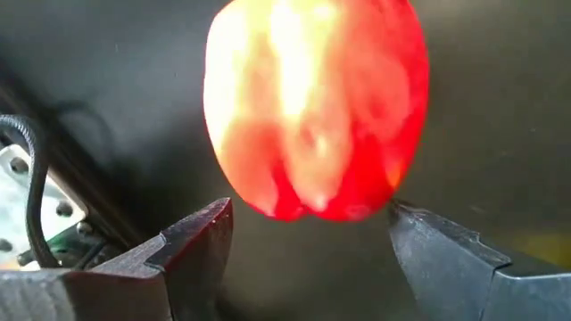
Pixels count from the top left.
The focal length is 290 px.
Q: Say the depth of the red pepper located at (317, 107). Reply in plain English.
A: 0.083 meters, roughly.
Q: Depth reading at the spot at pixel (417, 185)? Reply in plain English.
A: 0.165 meters from the camera.
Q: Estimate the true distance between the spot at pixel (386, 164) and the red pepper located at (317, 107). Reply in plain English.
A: roughly 0.029 meters
